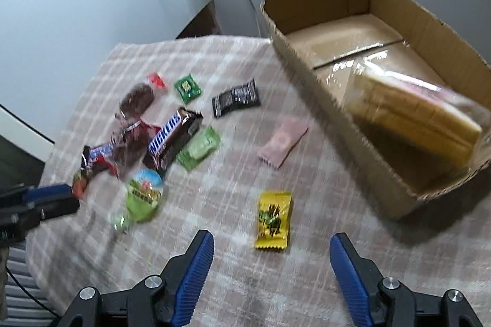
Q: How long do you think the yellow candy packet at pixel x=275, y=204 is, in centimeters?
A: ~4.4 centimeters
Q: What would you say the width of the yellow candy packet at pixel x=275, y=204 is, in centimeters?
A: ~2.4 centimeters
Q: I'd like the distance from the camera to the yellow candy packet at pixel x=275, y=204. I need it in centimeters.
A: ~18.3 centimeters
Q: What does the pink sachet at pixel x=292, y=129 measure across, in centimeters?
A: ~2.2 centimeters
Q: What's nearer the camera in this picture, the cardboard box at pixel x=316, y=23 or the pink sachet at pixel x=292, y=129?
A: the pink sachet
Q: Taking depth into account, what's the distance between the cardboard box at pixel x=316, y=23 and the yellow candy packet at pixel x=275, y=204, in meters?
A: ~0.236 meters
